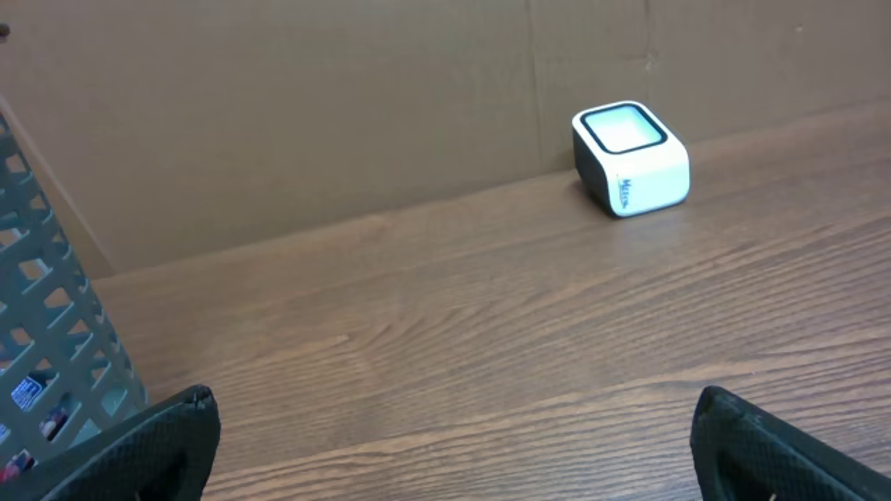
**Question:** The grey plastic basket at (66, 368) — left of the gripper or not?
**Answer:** yep

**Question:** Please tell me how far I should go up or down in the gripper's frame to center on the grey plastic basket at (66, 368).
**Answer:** 3.5 inches down

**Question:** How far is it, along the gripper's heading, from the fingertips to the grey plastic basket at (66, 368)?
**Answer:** 4.6 inches

